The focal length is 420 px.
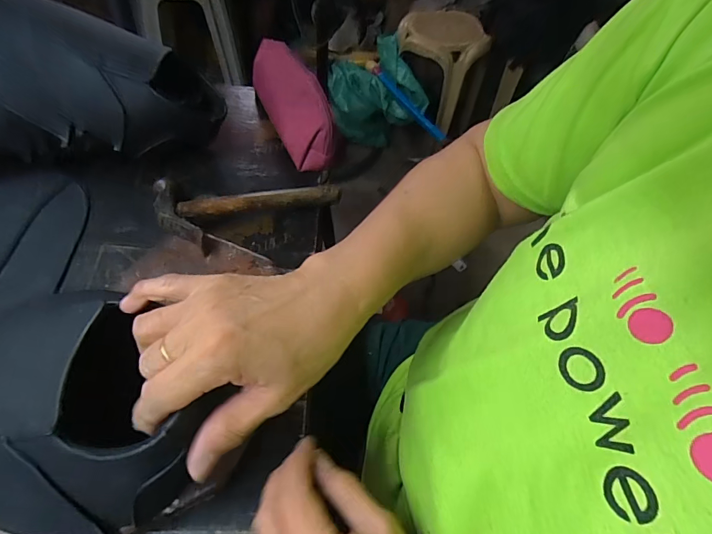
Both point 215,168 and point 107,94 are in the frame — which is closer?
point 107,94

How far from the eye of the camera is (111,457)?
0.22 m

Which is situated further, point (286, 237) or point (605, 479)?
point (286, 237)

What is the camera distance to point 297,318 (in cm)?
23.0

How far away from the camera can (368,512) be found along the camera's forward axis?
246 mm

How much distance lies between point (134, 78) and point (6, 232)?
0.656 ft

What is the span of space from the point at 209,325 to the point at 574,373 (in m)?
0.18

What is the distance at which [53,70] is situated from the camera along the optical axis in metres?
0.40

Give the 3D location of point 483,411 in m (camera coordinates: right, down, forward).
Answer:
(0.068, 0.078, 0.226)

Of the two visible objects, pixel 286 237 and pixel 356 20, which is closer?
pixel 286 237

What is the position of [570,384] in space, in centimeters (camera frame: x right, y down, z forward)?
(9.7, 5.3, 19.1)

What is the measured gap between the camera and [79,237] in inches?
16.58

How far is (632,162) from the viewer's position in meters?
0.20

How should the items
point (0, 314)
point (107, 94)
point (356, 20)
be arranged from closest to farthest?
1. point (0, 314)
2. point (107, 94)
3. point (356, 20)

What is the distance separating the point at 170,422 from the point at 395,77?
4.706ft

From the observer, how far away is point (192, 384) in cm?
21.2

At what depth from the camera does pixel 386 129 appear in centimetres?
154.4

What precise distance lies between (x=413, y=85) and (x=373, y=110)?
0.17m

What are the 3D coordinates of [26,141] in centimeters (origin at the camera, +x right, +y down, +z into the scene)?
(-33.5, -12.7, 42.5)

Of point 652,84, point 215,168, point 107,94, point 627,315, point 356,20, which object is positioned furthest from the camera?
point 356,20

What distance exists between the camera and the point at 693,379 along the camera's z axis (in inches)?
6.22

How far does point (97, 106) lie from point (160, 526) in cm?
38.0

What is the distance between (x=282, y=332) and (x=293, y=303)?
0.065 ft
